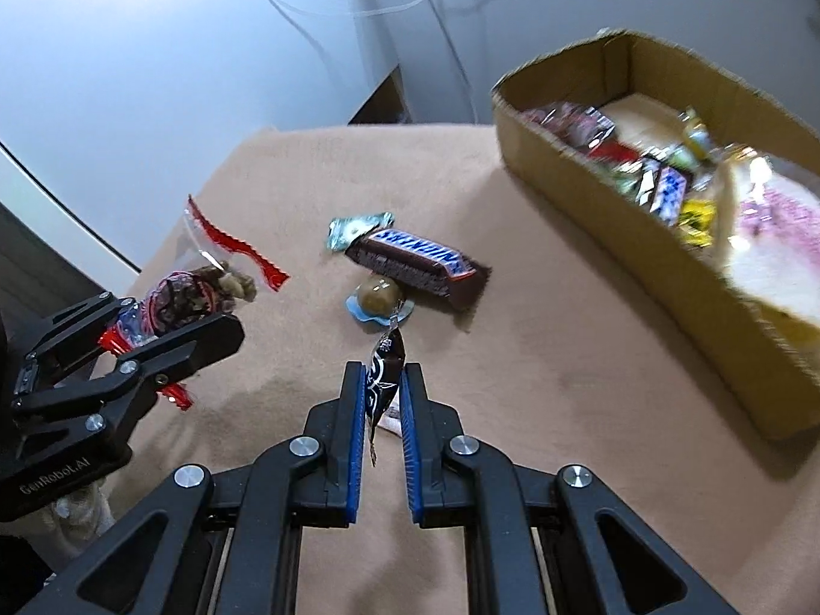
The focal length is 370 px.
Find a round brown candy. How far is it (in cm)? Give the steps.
Position in the image: (380, 294)
Edge pixels: (363, 312), (394, 281)
Span in the image = √((394 - 363)² + (312 - 281)²) = 44 px
Physical span ≈ 2.5 cm
Distance from the camera = focal length · physical span / span in the image = 370 · 2.5 / 44 = 21.0 cm
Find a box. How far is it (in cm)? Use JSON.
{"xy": [684, 283], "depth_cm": 11.8}
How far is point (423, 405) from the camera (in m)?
0.10
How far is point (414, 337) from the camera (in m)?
0.20
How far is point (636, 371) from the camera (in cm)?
14.5
